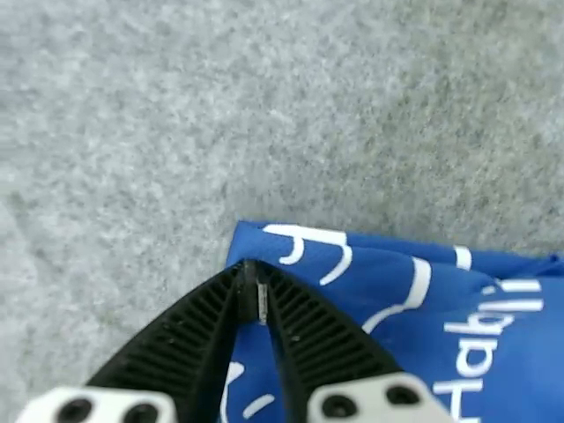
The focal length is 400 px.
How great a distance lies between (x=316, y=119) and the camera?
0.13 m

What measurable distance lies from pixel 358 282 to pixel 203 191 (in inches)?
2.30

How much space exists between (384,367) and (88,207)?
100mm

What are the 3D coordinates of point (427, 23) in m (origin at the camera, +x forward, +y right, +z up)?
(0.129, 0.050, 0.058)

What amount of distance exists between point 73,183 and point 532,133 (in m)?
0.16

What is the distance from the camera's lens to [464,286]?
0.13 m

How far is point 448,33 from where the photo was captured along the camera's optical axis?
0.428 ft

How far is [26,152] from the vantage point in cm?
12.4

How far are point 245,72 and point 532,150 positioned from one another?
105mm

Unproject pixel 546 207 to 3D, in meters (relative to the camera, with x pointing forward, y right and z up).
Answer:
(0.150, 0.103, 0.000)

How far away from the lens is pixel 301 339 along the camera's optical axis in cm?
9.1

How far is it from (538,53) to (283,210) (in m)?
0.10

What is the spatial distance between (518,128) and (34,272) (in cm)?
17.2

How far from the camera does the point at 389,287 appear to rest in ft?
0.42

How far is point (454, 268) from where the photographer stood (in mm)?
128

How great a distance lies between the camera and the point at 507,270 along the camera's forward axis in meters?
0.13

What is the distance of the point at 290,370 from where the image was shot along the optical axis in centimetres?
8.4

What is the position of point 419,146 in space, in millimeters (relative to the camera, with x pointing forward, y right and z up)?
(138, 51, 20)
